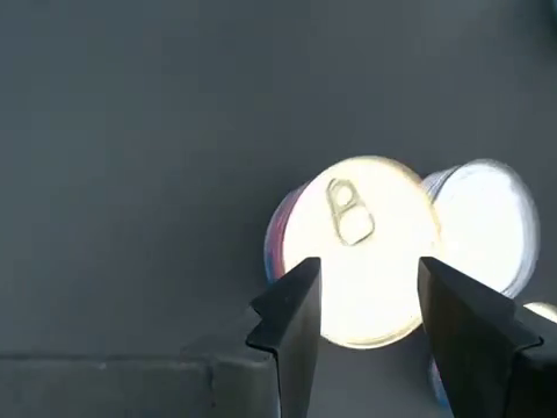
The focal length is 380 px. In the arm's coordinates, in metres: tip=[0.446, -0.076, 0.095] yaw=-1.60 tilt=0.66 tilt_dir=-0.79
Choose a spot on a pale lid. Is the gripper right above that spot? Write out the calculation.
Pale lid: pixel (363, 224)
Where the gripper would land: (261, 269)
Offset right in the picture ≈ 0.032 m
Offset up in the picture ≈ 0.021 m
Picture right, in the arm's axes = (cos(yaw), sin(yaw)) = (cos(-1.60), sin(-1.60)) = (-0.029, -1.000)
Picture up, in the arm's axes = (-sin(yaw), cos(yaw)) = (1.000, -0.029)
Move = offset right * picture right + offset up * picture up = 0.032 * (-0.029, -1.000) + 0.021 * (1.000, -0.029) = (0.020, -0.033) m
Target = tip + move = (0.446, -0.076) + (0.020, -0.033) = (0.466, -0.109) m
Distance to move = sqrt(0.020^2 + (-0.033)^2) = 0.039 m
Lined up (within 0.02 m)? 0.039 >= 0.02, so no
